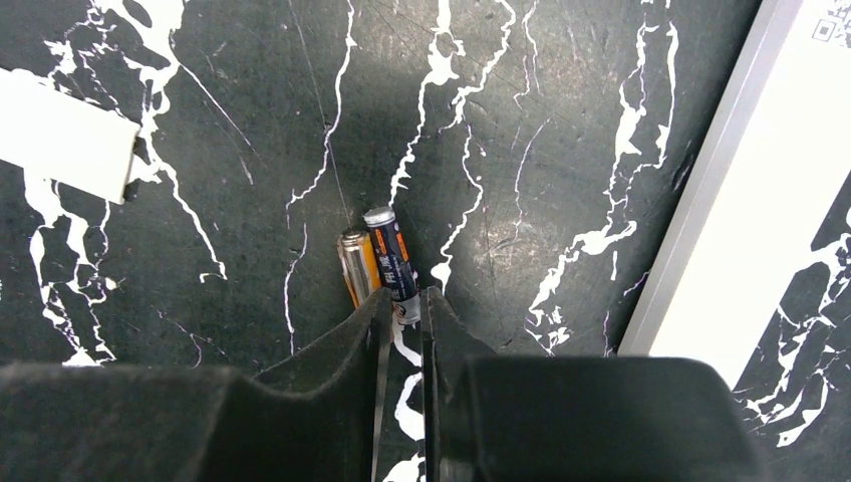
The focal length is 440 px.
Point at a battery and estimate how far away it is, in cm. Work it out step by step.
Position in the image: (397, 271)
Edges: (375, 209), (413, 323)
Span in pixels = sqrt((413 - 375)^2 + (323 - 209)^2) = 120 px
Real span ≈ 4.4 cm
Distance = focal length * real span / span in pixels = 440 * 4.4 / 120 = 16.1 cm
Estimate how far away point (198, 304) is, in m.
0.163
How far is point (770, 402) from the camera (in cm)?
18.0
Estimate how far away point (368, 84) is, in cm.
13.9
